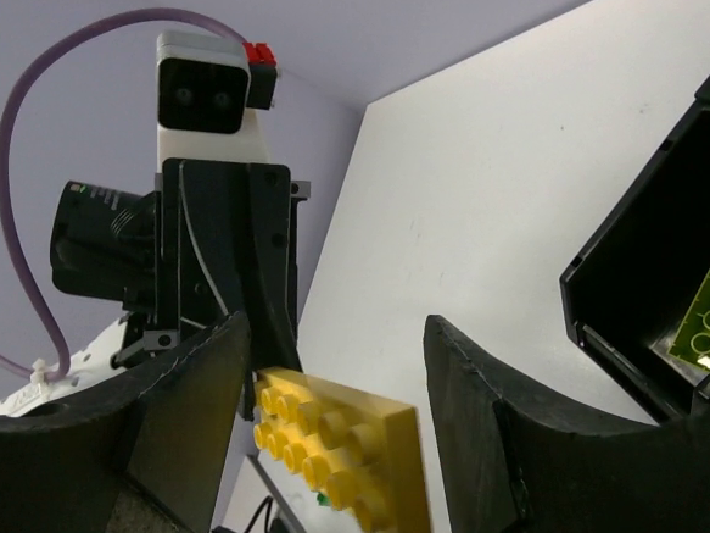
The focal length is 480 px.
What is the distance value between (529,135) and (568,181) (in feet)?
0.291

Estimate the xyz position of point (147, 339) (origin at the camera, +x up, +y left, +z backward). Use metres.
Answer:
(-0.036, 0.101, -0.233)

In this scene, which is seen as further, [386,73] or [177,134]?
[386,73]

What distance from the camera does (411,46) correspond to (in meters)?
0.689

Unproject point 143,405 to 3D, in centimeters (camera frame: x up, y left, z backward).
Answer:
(-2.3, 3.5, -7.8)

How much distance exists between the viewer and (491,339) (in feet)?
1.558

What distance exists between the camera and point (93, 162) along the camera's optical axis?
0.770 m

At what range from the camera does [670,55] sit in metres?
0.399

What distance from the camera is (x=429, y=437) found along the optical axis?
0.506m

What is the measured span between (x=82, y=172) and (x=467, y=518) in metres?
0.841

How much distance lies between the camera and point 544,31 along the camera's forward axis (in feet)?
1.784

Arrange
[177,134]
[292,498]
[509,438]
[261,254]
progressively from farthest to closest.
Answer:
[292,498] → [177,134] → [261,254] → [509,438]

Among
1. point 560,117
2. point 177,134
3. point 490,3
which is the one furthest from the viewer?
point 490,3

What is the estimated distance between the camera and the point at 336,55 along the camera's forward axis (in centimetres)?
78.2

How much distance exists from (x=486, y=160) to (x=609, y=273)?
0.271 m

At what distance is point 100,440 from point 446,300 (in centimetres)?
50.7

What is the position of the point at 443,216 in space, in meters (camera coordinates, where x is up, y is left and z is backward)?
(0.063, -0.112, -0.607)

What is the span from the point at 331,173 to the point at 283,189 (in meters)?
0.746

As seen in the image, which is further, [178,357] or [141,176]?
[141,176]

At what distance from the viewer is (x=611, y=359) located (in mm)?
326

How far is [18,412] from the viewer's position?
355 mm

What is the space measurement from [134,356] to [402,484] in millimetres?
270

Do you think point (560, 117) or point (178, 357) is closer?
point (178, 357)
